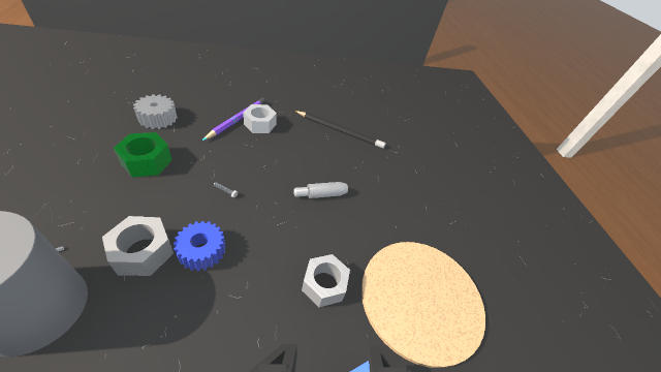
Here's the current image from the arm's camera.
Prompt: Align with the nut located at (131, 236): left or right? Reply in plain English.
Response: My answer: left.

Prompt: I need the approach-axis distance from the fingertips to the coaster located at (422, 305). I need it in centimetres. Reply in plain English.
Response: About 12 cm, forward only.

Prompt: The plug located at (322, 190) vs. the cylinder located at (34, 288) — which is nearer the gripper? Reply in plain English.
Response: My pick is the cylinder.

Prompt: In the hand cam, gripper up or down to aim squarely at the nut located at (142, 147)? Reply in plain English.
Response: Up, in the camera frame.

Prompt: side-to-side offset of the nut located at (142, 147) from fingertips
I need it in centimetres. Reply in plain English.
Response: 19 cm to the left, approximately.

